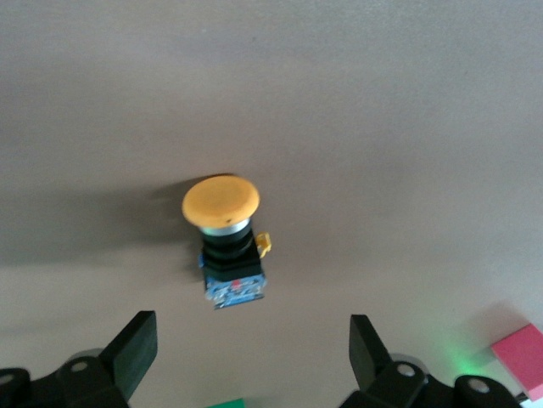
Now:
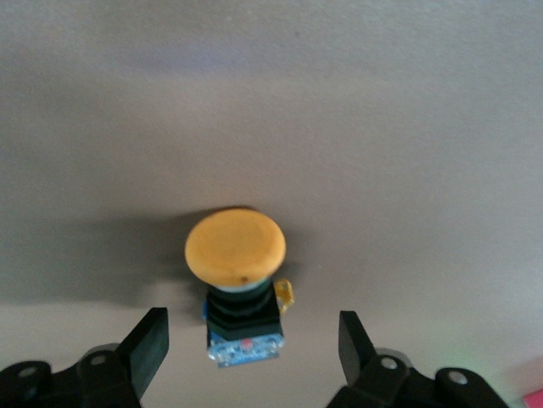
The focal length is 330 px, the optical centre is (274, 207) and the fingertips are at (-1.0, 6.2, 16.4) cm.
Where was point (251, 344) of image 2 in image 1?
[240, 285]
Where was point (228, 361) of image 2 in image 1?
[222, 302]
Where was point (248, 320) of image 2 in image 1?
[236, 262]
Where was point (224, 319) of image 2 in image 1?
[216, 262]
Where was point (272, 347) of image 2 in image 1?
[258, 288]
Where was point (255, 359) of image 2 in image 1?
[245, 299]
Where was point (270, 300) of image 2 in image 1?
[251, 245]
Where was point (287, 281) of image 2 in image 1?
[265, 233]
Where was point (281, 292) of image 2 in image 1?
[260, 242]
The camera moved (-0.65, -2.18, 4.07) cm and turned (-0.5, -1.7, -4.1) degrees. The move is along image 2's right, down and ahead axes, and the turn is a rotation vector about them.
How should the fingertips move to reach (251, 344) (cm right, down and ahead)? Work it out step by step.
Match in image 1: (240, 285)
Lens distortion: small
Corrected for the turn = (240, 285) rotated by (0.5, 1.7, 4.1) degrees = (245, 279)
Disparity in y = 279 - 344 = -65 px
Pixels from centre = 279 - 207 = 72 px
Depth = (focal length * move down - pixels from centre * move ahead) / disparity = (330 * (-2.18) - 72 * 4.07) / (-65) = (-719.4 - 293.04) / (-65) = -1012.44 / (-65) = 15.6 cm
Right of the camera = (x - centre x) * depth / focal length = (251 - 274) * 15.6 / 330 = -1.1 cm
Down from the camera = (y - centre y) * depth / focal length = (344 - 207) * 15.6 / 330 = 6.5 cm
Offset = (right, down, depth) - fingertips = (-1.1, 6.5, 15.6) - (-1.0, 6.2, 16.4) = (-0.1, 0.3, -0.8) cm
Would closing now pinch that exact spot? yes
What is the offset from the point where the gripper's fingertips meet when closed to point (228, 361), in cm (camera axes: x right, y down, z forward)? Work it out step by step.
Match in image 1: (222, 302)
Lens distortion: small
Corrected for the turn = (222, 302) rotated by (0.5, 1.7, 4.1) degrees = (226, 295)
Disparity in y = 295 - 361 = -66 px
Pixels from centre = 295 - 207 = 88 px
Depth = (focal length * move down - pixels from centre * move ahead) / disparity = (330 * (-2.18) - 88 * 4.07) / (-66) = (-719.4 - 358.16) / (-66) = -1077.56 / (-66) = 16.3 cm
Right of the camera = (x - centre x) * depth / focal length = (228 - 274) * 16.3 / 330 = -2.3 cm
Down from the camera = (y - centre y) * depth / focal length = (361 - 207) * 16.3 / 330 = 7.6 cm
Offset = (right, down, depth) - fingertips = (-2.3, 7.6, 16.3) - (-1.0, 6.2, 16.4) = (-1.3, 1.4, -0.1) cm
Would closing now pinch that exact spot? maybe
